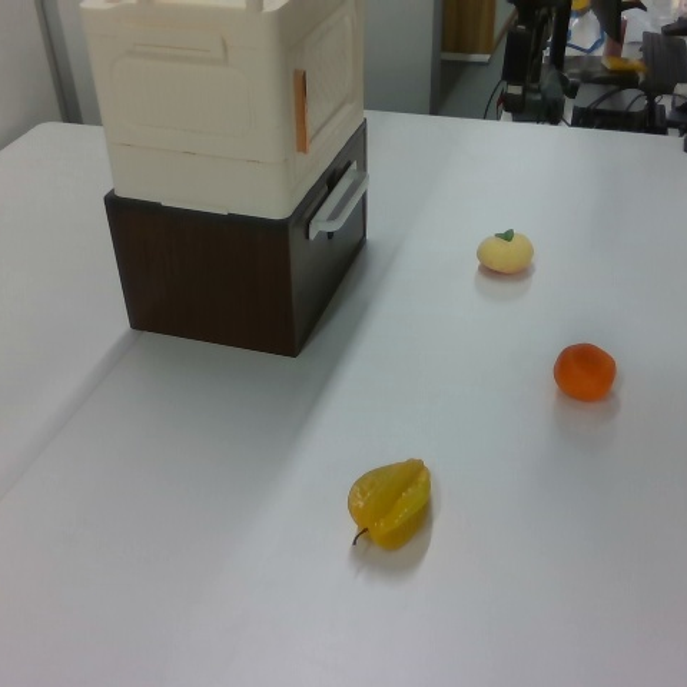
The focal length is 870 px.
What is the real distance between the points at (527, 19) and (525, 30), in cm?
2.8
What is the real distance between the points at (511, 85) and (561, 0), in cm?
10.1
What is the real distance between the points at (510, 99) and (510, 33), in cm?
8.1
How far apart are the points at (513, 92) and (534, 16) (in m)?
0.08
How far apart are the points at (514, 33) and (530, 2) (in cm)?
4.0
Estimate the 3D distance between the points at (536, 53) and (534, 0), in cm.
5.8
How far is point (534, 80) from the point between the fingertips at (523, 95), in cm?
4.3
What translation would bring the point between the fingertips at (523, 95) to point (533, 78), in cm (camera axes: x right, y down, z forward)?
1.8, -2.9, 2.7
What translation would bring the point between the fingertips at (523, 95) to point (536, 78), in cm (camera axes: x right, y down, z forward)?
2.2, -2.8, 2.5
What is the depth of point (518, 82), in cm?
97.0
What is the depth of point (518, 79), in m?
0.97
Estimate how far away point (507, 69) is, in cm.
96.7
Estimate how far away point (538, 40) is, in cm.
97.9
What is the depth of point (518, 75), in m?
0.97
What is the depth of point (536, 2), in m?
0.95
